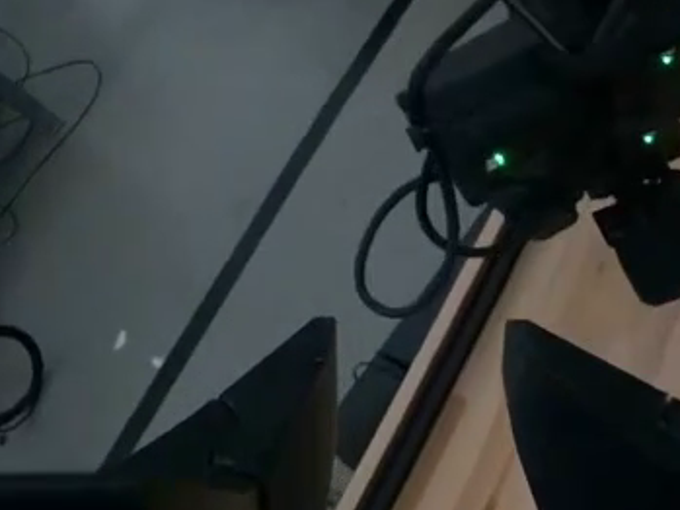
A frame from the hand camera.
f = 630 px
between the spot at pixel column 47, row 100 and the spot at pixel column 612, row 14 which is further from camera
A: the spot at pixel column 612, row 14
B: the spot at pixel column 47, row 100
B: the spot at pixel column 47, row 100
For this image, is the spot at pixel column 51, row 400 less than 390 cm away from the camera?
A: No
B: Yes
B: Yes
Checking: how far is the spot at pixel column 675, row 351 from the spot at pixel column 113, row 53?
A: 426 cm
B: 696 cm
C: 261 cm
C: 261 cm
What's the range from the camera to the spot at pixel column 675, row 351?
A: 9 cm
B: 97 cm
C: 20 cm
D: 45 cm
D: 45 cm
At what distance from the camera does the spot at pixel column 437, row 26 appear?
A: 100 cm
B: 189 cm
B: 189 cm
